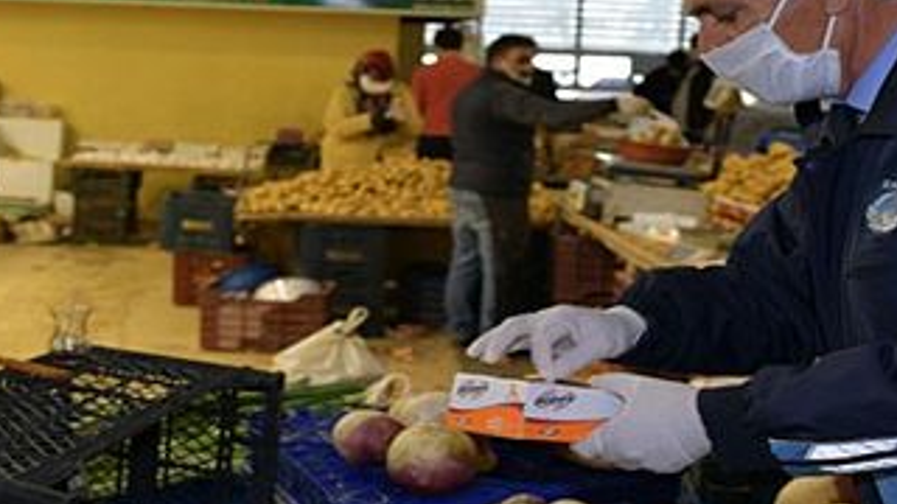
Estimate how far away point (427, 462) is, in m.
3.31
